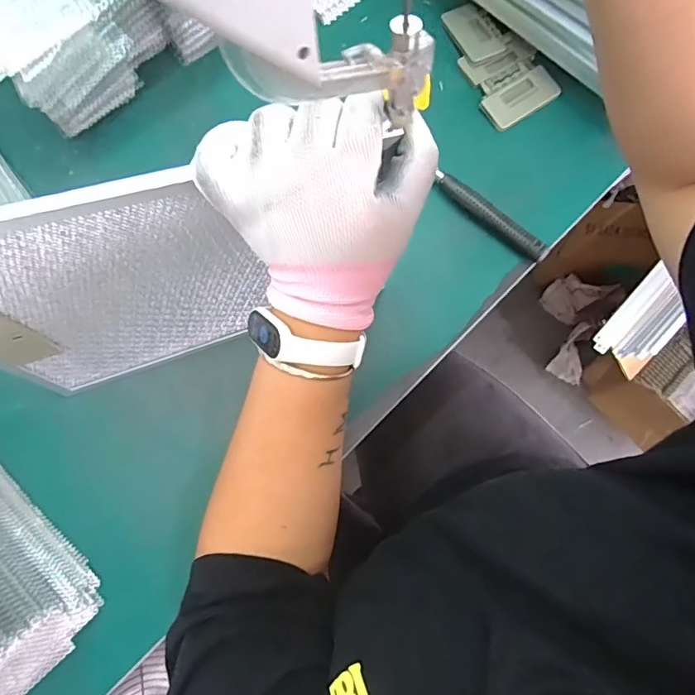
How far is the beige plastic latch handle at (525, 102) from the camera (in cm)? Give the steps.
Opposite edges: (488, 118), (552, 77)
True size ≈ 8.5 cm
Size in pixels = √((552 - 488)² + (118 - 77)²) = 76 px
Focal length ≈ 490 px
Distance from the camera = focal length × true size / size in pixels = 490 × 8.5 / 76 = 54.8 cm
